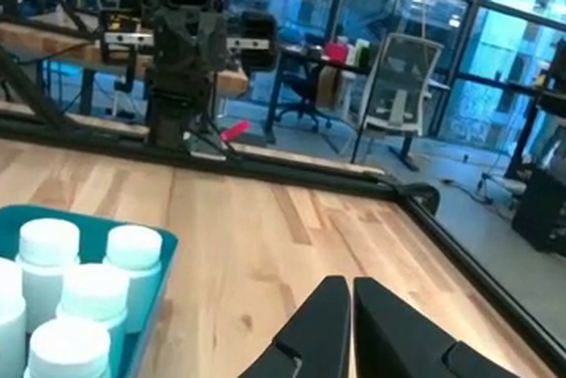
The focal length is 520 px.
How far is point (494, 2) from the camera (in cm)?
490.9
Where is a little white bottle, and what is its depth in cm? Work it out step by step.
Location: (133, 241)
Edge pixels: (130, 333), (134, 227)
Apparent span = √((134 - 130)² + (333 - 227)²) = 106 px
Actual span ≈ 7.5 cm
Depth = focal length · actual span / apparent span = 520 · 7.5 / 106 = 36.8 cm
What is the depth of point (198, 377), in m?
0.349
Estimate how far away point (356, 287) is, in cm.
10.1
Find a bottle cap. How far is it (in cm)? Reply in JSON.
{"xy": [49, 236], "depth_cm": 32.4}
